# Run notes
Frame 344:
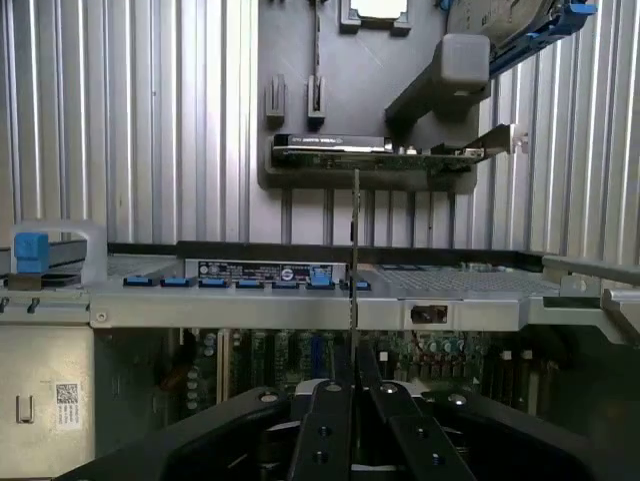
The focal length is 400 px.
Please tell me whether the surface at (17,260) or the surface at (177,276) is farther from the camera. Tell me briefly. It's the surface at (177,276).
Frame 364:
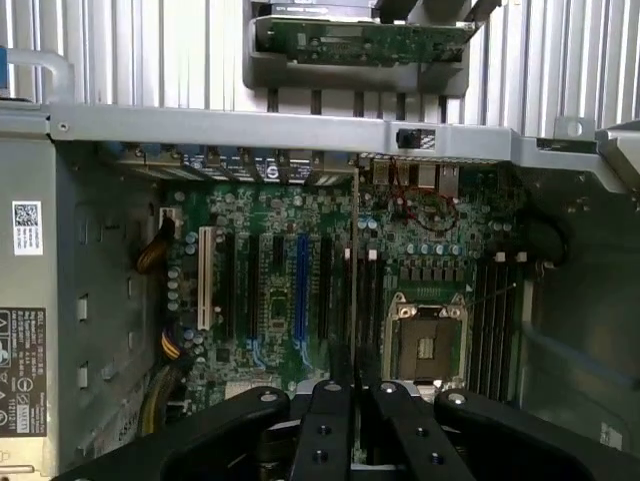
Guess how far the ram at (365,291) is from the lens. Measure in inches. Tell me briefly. 13.8 inches or so.
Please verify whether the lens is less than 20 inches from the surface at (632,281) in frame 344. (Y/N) Y
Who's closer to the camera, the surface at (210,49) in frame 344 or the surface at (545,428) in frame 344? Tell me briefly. The nearer one is the surface at (545,428) in frame 344.
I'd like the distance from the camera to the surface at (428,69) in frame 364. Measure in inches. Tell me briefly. 13.5 inches.
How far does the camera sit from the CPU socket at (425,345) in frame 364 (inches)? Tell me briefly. Looks like 14.2 inches.
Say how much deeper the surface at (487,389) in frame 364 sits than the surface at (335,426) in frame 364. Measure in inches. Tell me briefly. Close to 11.1 inches.
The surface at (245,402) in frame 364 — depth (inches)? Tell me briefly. 3.9 inches.
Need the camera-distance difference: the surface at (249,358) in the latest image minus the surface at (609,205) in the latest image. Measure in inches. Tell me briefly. Just about 3.0 inches.
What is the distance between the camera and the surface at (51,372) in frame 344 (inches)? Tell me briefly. 7.8 inches.
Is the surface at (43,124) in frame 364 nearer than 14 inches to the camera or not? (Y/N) Y
